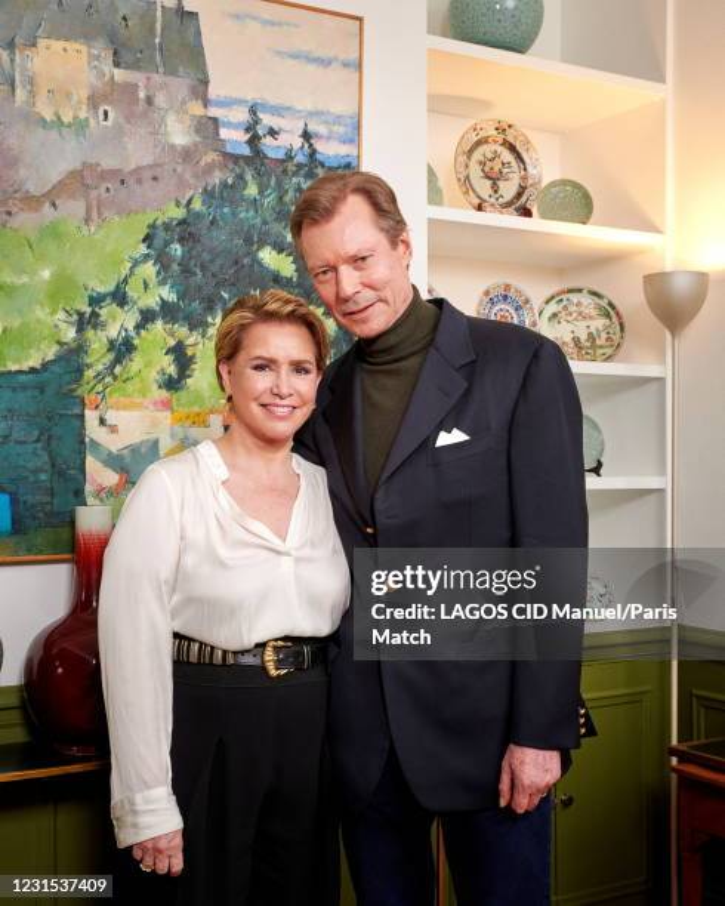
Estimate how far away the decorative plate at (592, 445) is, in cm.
346.9
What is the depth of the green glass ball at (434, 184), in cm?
315.0
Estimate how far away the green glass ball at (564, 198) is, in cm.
343.0
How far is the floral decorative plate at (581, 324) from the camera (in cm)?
346.7
